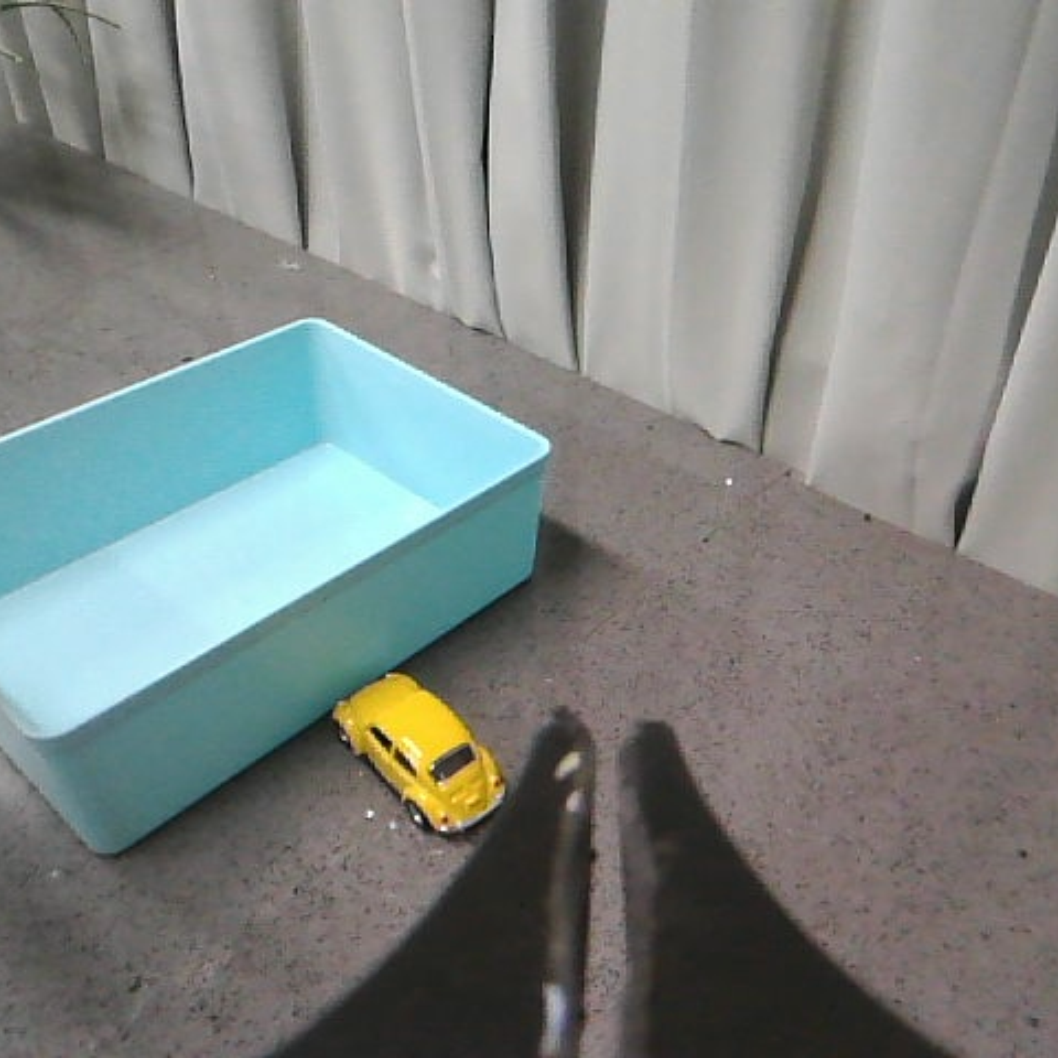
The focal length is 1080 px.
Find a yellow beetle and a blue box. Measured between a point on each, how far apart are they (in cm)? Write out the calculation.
Yellow beetle: pixel (446, 776), depth ≈ 53.4 cm
Blue box: pixel (153, 578), depth ≈ 68.0 cm
Difference in the image plane ≈ 22.2 cm
Depth difference = 68.0 − 53.4 = 14.6 cm
Total distance = √(difference in the image plane² + depth difference²) = √(22.2² + 14.6²) = 26.6 cm
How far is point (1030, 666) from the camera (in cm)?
65.2
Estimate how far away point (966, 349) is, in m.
0.66
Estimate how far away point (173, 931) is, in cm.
49.6
